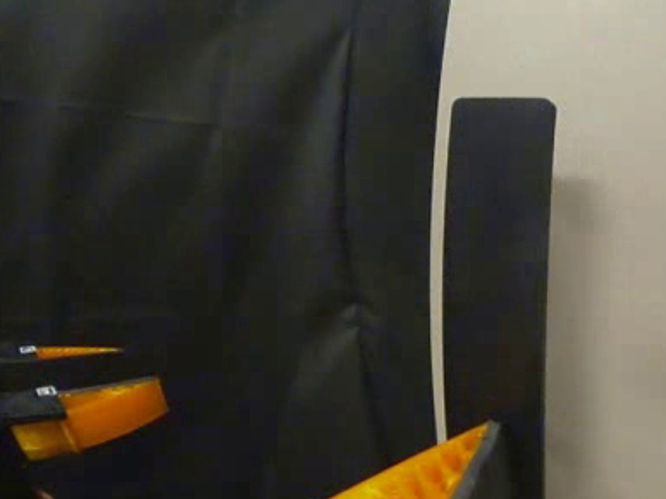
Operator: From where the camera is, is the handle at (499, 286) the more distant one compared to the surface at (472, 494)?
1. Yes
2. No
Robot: 1. Yes
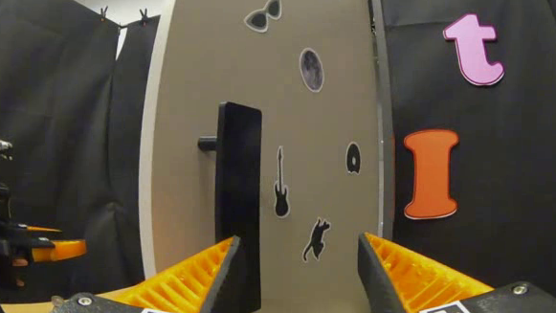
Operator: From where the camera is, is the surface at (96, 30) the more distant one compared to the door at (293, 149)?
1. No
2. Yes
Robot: 2. Yes
